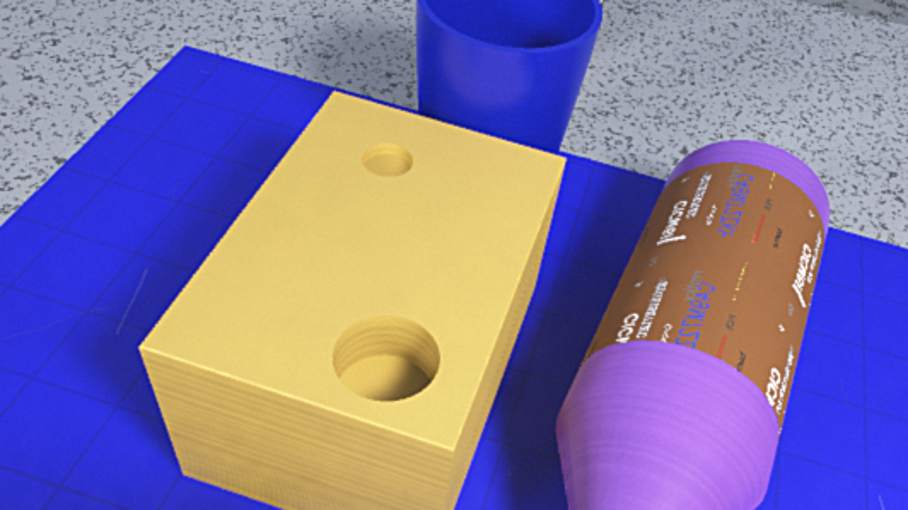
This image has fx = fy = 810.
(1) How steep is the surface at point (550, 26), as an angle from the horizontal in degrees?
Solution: 86
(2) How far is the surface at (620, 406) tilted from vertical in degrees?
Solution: 47
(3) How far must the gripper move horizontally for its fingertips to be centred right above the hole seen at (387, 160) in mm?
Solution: 156
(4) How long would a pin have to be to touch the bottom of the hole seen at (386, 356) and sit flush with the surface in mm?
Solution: 18
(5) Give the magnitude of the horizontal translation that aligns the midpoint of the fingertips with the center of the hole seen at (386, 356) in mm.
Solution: 78
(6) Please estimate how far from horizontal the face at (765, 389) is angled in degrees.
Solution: 39
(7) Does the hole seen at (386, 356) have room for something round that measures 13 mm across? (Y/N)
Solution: Y
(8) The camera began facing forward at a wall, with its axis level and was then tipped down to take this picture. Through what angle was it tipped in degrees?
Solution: 46
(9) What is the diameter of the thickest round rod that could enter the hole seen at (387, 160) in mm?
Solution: 16
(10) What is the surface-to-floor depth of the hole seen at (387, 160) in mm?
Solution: 5
